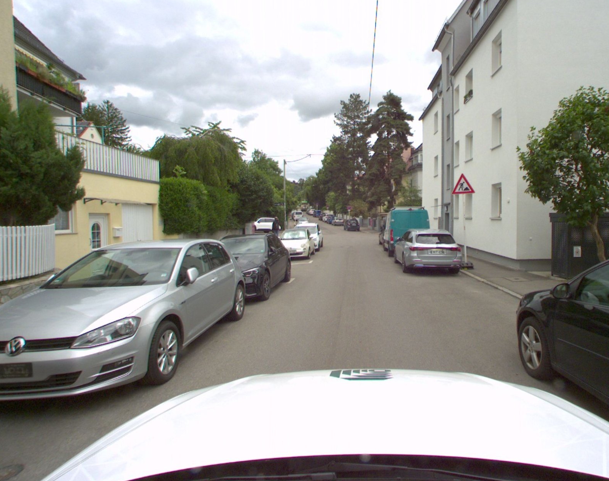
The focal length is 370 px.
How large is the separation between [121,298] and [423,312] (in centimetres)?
479

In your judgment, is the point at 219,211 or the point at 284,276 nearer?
the point at 284,276

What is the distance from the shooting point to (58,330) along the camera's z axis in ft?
11.6

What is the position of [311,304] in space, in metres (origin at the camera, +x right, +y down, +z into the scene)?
(0.18, 1.27, 7.60)

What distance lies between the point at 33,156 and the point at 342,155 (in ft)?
208

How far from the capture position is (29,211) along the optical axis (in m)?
8.44

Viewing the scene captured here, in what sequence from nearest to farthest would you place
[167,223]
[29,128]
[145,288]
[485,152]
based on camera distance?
[145,288] → [29,128] → [485,152] → [167,223]

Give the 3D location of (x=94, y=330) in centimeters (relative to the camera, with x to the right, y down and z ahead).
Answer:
(-188, 81, 374)

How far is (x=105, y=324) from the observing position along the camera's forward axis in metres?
3.74

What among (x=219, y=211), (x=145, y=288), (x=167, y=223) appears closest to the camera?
(x=145, y=288)

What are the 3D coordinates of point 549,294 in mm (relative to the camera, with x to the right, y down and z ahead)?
(2214, 483, 3098)

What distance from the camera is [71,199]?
8.76m

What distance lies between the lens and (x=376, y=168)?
45705 mm

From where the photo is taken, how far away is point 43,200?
8.32 m

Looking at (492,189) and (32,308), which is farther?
(492,189)

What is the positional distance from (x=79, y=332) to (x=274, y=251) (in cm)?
611

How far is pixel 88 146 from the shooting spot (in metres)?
12.3

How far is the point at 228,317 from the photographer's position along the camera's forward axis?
21.7 ft

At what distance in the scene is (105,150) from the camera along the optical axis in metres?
13.0

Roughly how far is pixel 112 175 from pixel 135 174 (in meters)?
1.62

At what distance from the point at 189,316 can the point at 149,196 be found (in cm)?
1222

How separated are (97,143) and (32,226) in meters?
6.39

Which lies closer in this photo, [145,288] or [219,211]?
[145,288]
